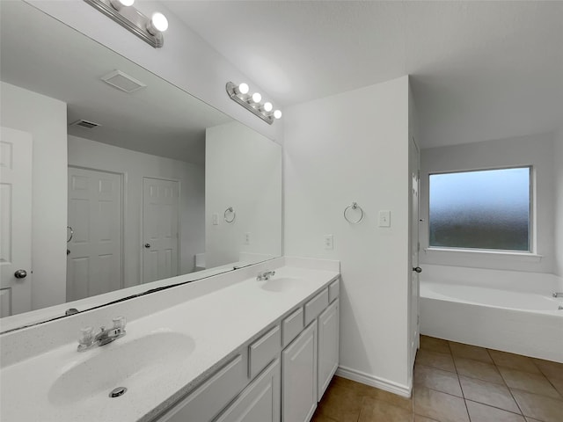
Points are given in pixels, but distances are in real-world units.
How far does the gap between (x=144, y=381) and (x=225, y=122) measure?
1.46 metres

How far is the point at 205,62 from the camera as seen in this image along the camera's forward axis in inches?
57.2

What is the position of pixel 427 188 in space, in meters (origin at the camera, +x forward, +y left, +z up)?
(3.57, -2.17, 0.33)

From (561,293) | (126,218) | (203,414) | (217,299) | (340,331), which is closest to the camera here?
(203,414)

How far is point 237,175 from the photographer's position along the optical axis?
6.19 ft

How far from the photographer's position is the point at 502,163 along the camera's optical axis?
3098mm

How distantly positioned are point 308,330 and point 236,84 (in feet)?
5.52

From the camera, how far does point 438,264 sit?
3414 mm

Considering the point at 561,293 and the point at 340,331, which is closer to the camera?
the point at 340,331

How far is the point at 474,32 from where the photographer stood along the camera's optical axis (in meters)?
1.35

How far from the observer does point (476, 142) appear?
128 inches

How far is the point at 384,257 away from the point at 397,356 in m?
0.72

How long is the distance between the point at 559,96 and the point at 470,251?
196cm

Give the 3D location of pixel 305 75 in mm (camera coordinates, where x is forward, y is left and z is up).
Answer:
(1763, -177, 993)

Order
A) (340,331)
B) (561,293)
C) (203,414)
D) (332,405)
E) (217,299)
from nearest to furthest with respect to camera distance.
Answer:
(203,414)
(217,299)
(332,405)
(340,331)
(561,293)

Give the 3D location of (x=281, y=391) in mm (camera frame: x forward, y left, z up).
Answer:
(1162, -2, -871)

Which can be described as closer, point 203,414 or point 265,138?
point 203,414

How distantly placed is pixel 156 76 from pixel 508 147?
3.98 metres

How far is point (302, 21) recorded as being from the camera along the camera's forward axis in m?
1.29

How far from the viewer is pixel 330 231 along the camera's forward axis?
6.63ft

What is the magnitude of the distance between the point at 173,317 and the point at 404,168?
67.4 inches

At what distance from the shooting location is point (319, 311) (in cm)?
159

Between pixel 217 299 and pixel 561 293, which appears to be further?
pixel 561 293
